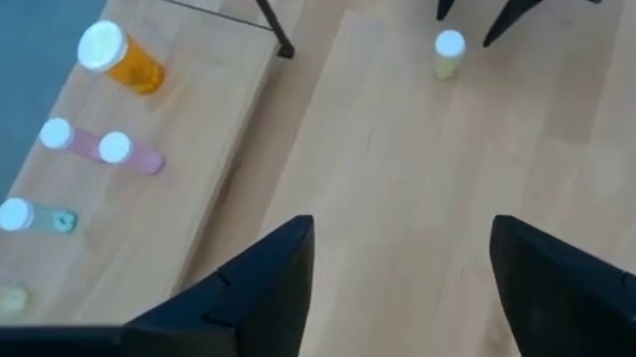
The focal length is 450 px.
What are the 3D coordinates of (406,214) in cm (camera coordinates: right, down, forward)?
(8.8, 3.5, 44.2)

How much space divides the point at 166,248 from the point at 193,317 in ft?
1.272

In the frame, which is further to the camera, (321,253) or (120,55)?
(321,253)

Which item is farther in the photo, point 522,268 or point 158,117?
point 158,117

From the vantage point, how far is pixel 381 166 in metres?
0.456

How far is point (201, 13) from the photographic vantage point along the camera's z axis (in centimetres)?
47.1

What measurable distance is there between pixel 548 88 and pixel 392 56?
0.544 feet

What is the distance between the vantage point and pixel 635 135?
0.418m

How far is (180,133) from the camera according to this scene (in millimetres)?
450

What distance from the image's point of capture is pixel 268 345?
7.4cm

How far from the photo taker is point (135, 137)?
45.7cm

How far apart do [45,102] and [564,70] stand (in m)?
1.565

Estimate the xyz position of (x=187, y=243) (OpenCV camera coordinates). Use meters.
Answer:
(-0.118, 0.059, 0.428)

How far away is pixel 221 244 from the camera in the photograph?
1.531 feet

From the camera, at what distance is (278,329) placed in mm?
79

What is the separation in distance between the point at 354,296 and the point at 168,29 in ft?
1.080

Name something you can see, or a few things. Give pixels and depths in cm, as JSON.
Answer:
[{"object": "orange bottle", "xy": [120, 59], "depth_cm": 40.0}, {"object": "shelf", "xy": [188, 89], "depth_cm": 45.8}]

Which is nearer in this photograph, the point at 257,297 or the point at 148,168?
the point at 257,297
